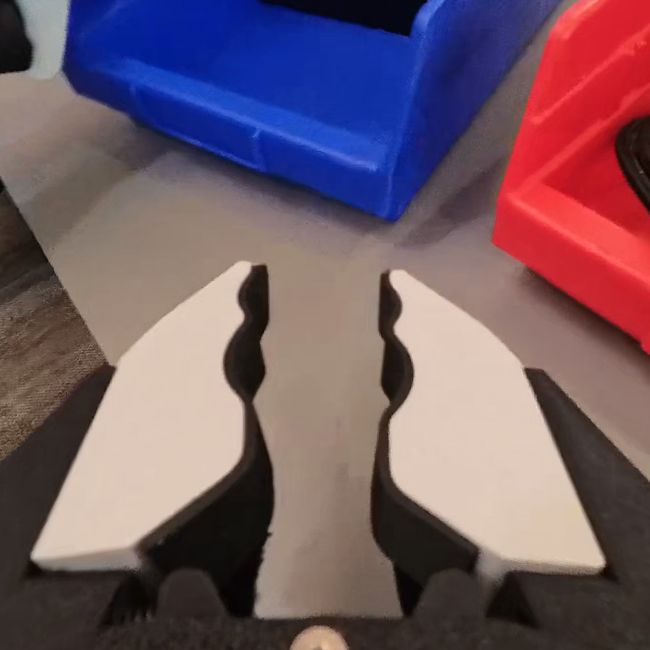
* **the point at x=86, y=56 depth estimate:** 253 mm
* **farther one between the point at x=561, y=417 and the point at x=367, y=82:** the point at x=367, y=82
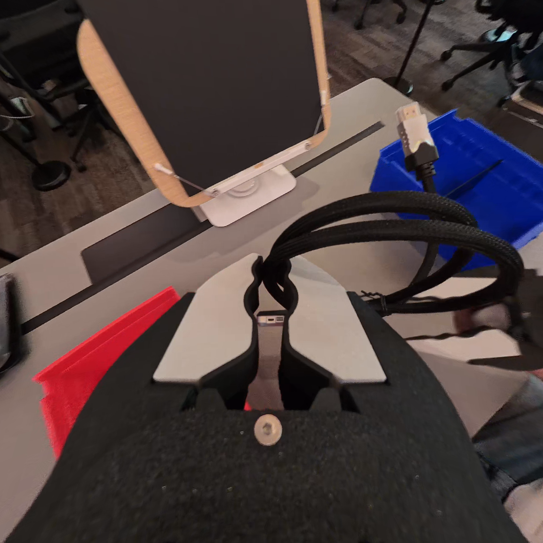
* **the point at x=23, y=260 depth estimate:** 500 mm
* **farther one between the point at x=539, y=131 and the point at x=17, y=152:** the point at x=17, y=152
